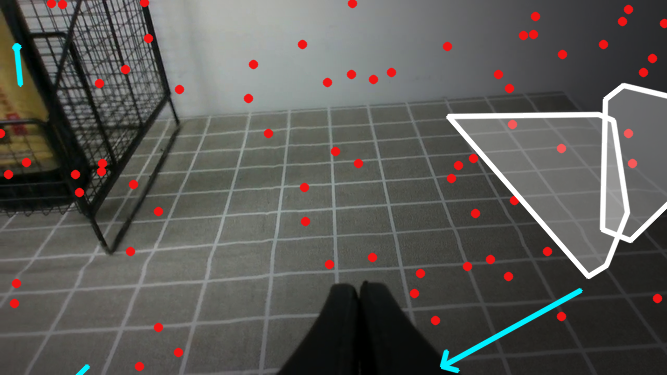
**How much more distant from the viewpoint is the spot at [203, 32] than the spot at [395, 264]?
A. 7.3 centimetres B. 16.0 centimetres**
B

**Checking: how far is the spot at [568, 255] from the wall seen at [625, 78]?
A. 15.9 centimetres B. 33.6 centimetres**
B

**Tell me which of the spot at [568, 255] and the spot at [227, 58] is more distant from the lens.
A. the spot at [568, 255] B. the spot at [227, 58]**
B

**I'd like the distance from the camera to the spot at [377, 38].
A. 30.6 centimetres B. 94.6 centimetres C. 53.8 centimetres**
C

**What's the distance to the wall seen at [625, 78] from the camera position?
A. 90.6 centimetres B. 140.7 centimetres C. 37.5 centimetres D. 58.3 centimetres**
D

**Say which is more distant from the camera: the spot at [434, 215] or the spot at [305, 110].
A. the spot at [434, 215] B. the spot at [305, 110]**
B

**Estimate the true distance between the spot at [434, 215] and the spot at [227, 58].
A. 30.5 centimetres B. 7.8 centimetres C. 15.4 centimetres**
A

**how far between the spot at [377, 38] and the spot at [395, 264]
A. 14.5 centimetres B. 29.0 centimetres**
B

